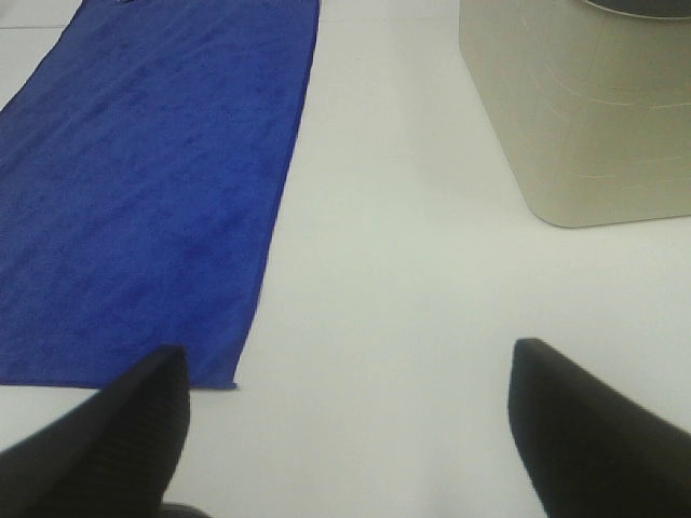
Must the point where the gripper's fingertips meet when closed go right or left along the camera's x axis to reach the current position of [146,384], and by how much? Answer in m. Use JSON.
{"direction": "left", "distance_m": 0.036}

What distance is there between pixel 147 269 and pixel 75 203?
0.104 metres

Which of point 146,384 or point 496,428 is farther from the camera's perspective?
point 496,428

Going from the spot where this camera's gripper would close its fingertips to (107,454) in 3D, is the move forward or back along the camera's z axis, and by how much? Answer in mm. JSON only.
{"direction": "back", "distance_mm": 38}

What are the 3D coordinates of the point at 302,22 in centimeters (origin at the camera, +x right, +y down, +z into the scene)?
(-5.1, -25.9, 64.4)

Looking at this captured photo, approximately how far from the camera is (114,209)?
46.9cm

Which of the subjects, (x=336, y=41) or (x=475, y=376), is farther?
(x=336, y=41)

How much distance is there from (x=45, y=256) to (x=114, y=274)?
0.063 metres

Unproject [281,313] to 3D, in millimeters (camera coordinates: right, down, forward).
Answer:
(-48, 55, 406)

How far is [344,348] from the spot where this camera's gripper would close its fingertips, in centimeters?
27.0

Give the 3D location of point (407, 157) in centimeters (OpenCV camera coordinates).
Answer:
(5.8, -7.8, 50.7)

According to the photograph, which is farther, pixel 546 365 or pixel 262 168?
pixel 262 168

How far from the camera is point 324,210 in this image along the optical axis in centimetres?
46.7

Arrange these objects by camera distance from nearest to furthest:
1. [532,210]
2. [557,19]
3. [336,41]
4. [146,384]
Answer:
[146,384]
[557,19]
[532,210]
[336,41]

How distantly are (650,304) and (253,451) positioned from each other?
299 millimetres

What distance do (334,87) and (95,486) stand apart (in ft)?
1.754

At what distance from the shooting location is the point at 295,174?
1.626ft

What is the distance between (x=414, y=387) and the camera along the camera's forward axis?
367 millimetres

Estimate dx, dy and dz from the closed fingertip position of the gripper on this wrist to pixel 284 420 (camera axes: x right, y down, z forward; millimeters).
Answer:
(-41, 87, 237)

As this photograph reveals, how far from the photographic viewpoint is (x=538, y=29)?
1.180ft

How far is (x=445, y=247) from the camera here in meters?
0.439

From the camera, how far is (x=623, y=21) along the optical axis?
284 millimetres

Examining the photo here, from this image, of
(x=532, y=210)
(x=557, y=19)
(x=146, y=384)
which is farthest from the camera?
(x=532, y=210)

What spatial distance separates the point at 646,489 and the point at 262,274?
0.371m

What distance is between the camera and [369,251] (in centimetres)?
43.9

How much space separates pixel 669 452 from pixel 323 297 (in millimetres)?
346

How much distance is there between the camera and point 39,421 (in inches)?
14.29
